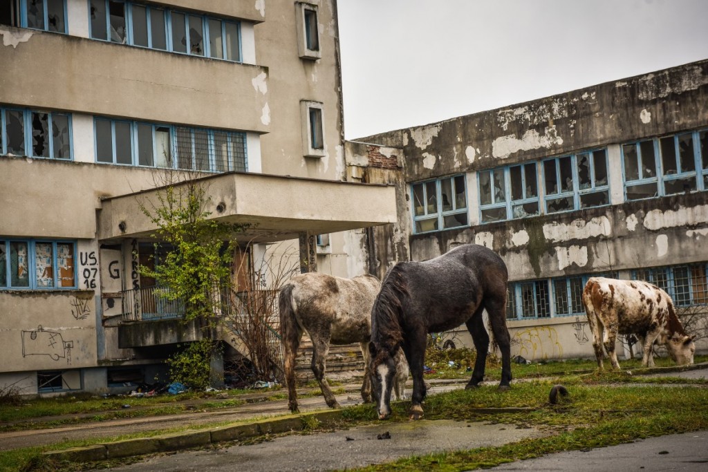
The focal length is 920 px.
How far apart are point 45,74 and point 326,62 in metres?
11.7

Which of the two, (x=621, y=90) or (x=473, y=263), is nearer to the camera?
(x=473, y=263)

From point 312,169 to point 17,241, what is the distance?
11.3 meters

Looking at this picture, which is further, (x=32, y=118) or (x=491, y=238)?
(x=491, y=238)

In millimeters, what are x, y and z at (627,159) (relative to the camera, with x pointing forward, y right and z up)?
(29734, 8831, 2478)

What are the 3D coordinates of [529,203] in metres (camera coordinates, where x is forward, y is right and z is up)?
(32.12, 6.14, 1.13)

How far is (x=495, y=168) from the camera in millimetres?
32938

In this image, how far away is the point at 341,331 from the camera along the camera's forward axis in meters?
14.3

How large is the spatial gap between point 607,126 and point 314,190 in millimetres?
10123

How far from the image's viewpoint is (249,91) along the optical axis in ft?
99.1

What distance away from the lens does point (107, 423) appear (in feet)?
51.2

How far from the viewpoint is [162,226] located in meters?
25.1

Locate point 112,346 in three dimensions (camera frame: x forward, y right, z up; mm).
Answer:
(26312, -6906, -3161)

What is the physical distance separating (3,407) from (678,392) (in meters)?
16.2

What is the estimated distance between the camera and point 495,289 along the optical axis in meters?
14.4

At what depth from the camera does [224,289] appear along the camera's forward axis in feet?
86.5

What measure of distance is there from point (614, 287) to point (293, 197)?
33.3 ft

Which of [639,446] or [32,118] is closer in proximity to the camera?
[639,446]

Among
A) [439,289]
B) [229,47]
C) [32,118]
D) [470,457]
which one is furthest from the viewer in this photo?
[229,47]

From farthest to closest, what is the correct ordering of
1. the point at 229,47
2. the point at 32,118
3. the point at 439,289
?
the point at 229,47
the point at 32,118
the point at 439,289

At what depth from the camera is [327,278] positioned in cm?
1425

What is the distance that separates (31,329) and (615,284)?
15.1 meters

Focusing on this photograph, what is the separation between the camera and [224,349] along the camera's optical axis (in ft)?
86.7
